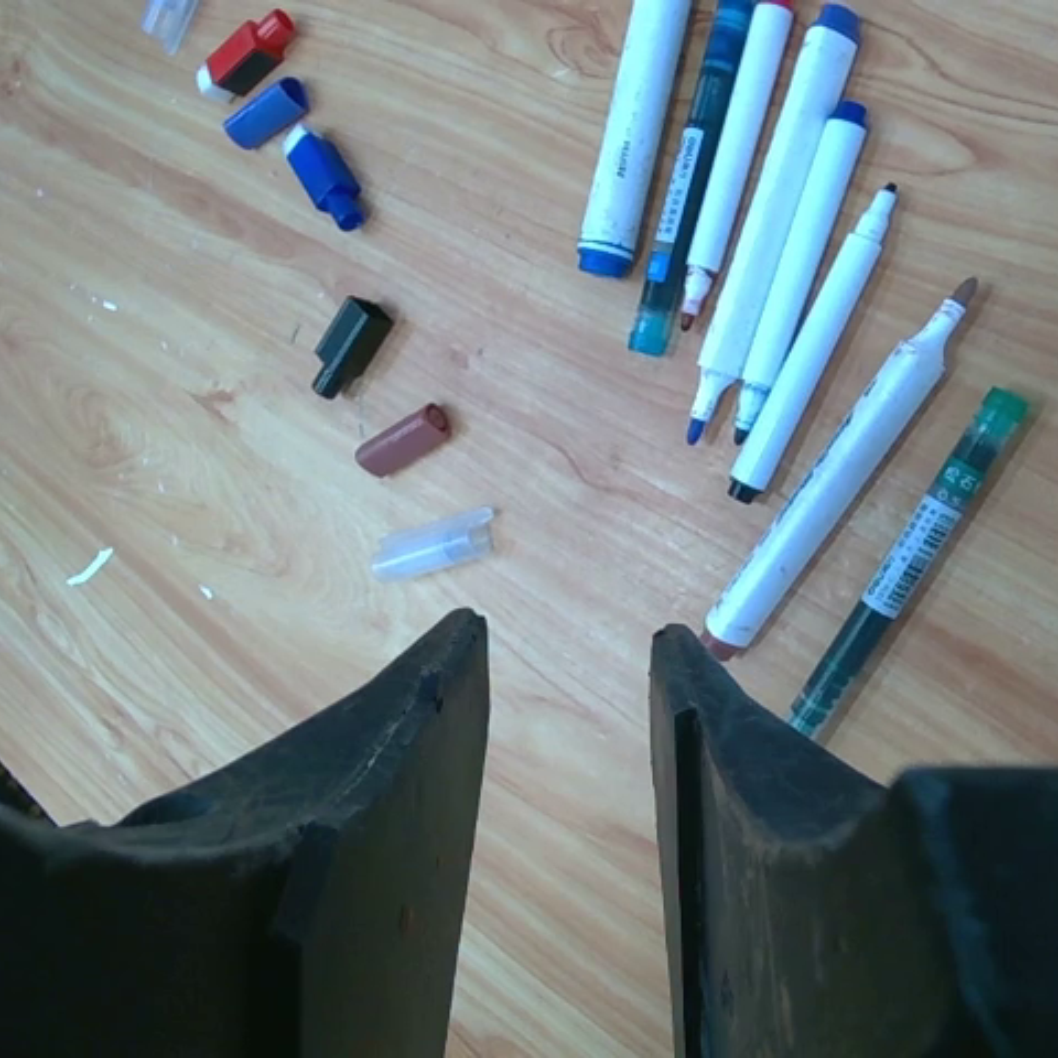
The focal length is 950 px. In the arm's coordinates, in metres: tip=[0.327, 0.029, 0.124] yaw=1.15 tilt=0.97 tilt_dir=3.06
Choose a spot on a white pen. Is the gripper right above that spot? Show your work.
White pen: at (834, 474)
Going straight down, the gripper lands at: (758, 597)
Error right in the picture ~ 0.020 m
Error up in the picture ~ 0.030 m
Picture right, in the arm's axes = (cos(yaw), sin(yaw)) = (cos(1.15), sin(1.15)) = (0.408, 0.913)
Picture up, in the arm's axes = (-sin(yaw), cos(yaw)) = (-0.913, 0.408)
Move = error right * picture right + error up * picture up = 0.020 * (0.408, 0.913) + 0.030 * (-0.913, 0.408) = (-0.019, 0.030) m
Target = tip + move = (0.327, 0.029) + (-0.019, 0.030) = (0.308, 0.059) m
Length of the move = sqrt((-0.019)**2 + 0.030**2) = 0.036 m
Lined up (within 0.02 m)? 0.036 >= 0.02, so no
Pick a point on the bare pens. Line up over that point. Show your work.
Bare pens: at (770, 221)
Going straight down, the gripper lands at: (758, 597)
Error right in the picture ~ 0.005 m
Error up in the picture ~ 0.093 m
Picture right, in the arm's axes = (cos(yaw), sin(yaw)) = (cos(1.15), sin(1.15)) = (0.408, 0.913)
Picture up, in the arm's axes = (-sin(yaw), cos(yaw)) = (-0.913, 0.408)
Move = error right * picture right + error up * picture up = 0.005 * (0.408, 0.913) + 0.093 * (-0.913, 0.408) = (-0.083, 0.043) m
Target = tip + move = (0.327, 0.029) + (-0.083, 0.043) = (0.244, 0.072) m
Length of the move = sqrt((-0.083)**2 + 0.043**2) = 0.093 m
Already lined up (within 0.02 m)? 0.093 >= 0.02, so no
